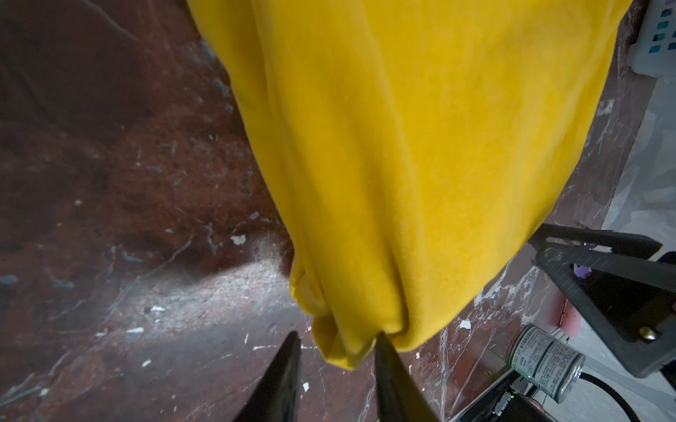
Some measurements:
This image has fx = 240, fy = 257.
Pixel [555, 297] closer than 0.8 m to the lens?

yes

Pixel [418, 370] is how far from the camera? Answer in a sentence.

The depth of pixel [418, 370] is 0.234 m.

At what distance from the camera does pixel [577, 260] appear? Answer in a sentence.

Pixel [577, 260] lies at roughly 0.153 m from the camera.

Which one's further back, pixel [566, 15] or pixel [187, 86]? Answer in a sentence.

Of pixel [566, 15] and pixel [187, 86], the one sitting further away is pixel [566, 15].

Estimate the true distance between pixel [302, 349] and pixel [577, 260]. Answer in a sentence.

Taking depth into account, pixel [302, 349] and pixel [577, 260] are 0.185 m apart.

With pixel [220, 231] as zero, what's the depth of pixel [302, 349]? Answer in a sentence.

The range offset of pixel [302, 349] beyond pixel [220, 231] is 0.044 m.

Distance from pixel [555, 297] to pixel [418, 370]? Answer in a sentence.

The direct distance between pixel [418, 370] and pixel [555, 297] works out to 0.341 m.

